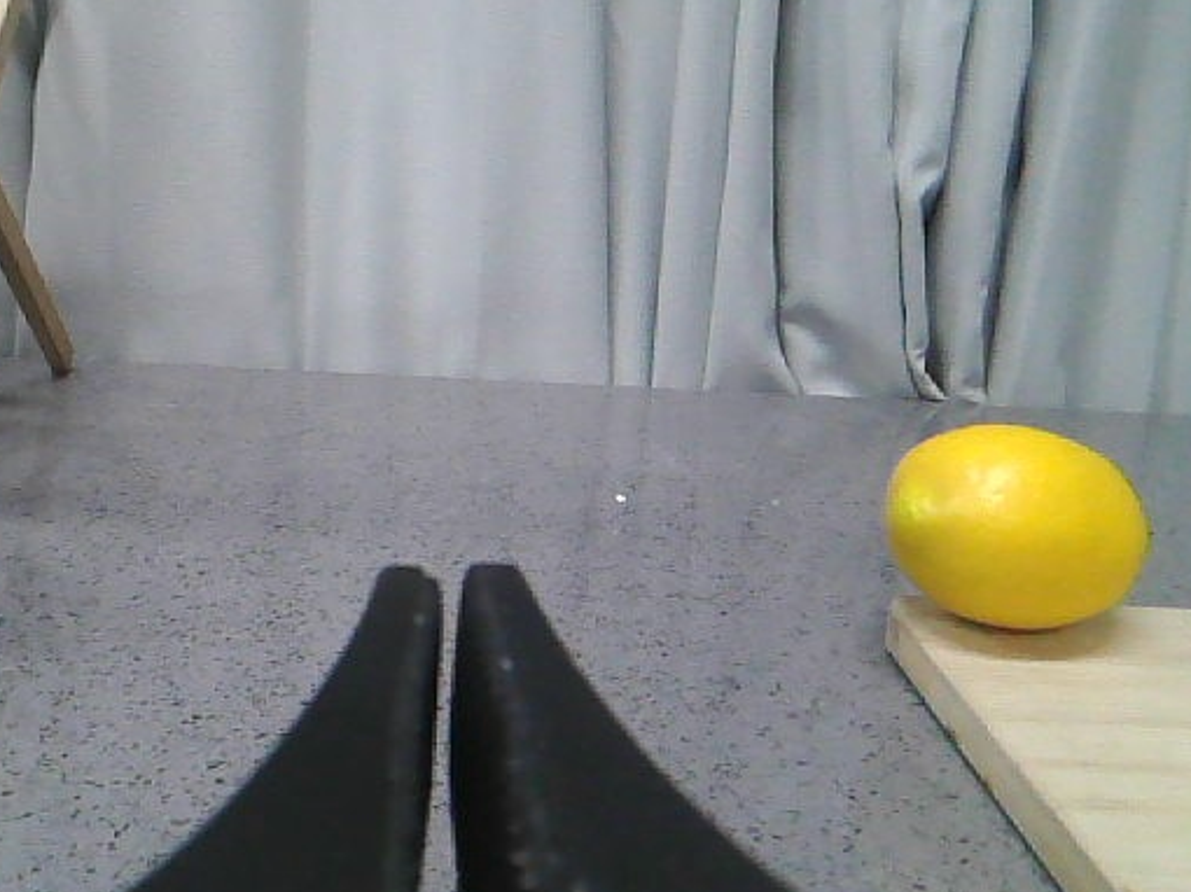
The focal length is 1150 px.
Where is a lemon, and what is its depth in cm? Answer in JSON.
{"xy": [1019, 528], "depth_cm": 34.6}
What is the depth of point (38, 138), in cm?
70.5
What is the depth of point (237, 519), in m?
0.495
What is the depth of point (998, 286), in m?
0.719
